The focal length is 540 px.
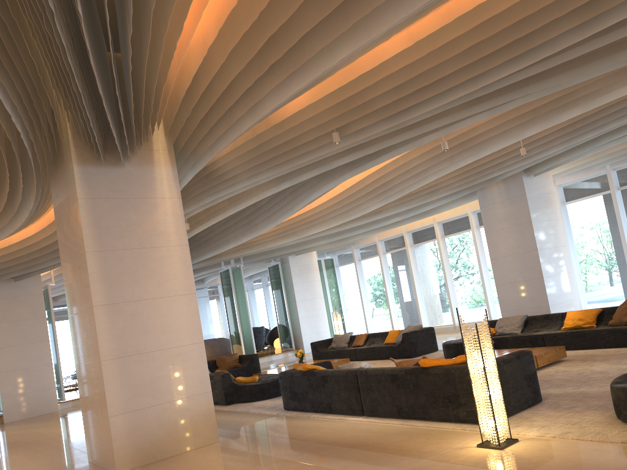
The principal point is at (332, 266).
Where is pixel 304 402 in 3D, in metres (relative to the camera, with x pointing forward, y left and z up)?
(7.60, 0.39, -1.91)

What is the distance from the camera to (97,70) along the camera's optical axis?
4.58 meters

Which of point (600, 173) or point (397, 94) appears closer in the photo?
point (397, 94)

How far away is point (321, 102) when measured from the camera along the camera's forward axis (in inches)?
267

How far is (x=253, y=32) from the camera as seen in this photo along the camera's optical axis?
4871 millimetres

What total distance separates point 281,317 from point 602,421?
15.7m

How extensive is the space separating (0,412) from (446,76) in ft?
45.3

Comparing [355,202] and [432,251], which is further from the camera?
[432,251]

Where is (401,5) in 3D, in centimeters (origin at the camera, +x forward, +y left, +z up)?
(421, -54, 202)

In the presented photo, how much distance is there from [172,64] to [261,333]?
56.6ft

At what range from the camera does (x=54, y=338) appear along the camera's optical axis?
14873 mm

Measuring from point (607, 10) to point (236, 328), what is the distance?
599 inches

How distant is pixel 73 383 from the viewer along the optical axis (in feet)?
70.6

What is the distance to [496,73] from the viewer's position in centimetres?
588

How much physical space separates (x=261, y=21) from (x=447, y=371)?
3.76 m

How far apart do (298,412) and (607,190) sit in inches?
386

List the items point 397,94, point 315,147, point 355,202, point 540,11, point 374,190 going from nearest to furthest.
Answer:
point 540,11 → point 397,94 → point 315,147 → point 374,190 → point 355,202

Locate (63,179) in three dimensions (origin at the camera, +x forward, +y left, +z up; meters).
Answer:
(6.66, 3.30, 1.07)

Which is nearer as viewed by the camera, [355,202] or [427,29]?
[427,29]

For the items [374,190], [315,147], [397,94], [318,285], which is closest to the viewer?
[397,94]

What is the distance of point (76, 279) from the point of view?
661 cm

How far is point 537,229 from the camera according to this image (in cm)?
1197

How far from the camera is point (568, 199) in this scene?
549 inches
